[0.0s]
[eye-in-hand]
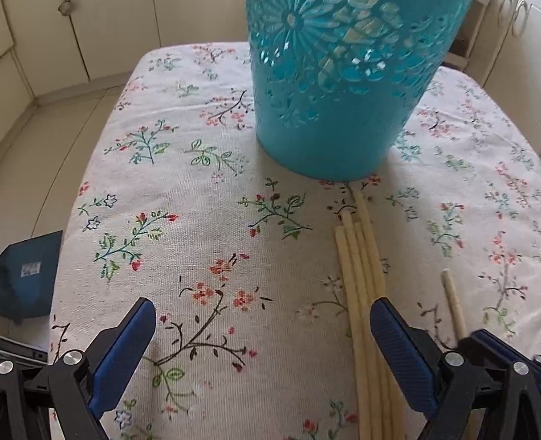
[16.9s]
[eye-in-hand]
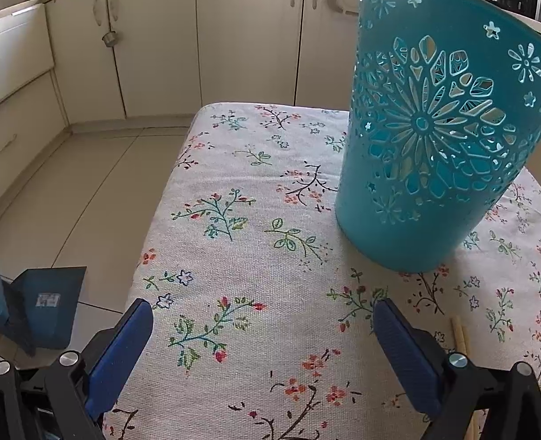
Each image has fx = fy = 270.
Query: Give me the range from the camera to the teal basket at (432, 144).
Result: 98 mm
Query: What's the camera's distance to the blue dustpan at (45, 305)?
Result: 498 mm
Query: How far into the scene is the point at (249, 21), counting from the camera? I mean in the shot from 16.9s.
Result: 764 mm
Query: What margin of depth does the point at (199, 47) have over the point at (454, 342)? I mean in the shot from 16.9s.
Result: 707 mm
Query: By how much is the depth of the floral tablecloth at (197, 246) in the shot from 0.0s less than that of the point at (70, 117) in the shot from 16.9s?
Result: 877 mm
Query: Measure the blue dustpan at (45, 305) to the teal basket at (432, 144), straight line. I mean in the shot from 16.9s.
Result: 795 mm
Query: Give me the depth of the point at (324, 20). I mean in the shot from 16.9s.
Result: 744 mm
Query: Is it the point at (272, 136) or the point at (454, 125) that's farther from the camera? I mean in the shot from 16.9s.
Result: the point at (272, 136)
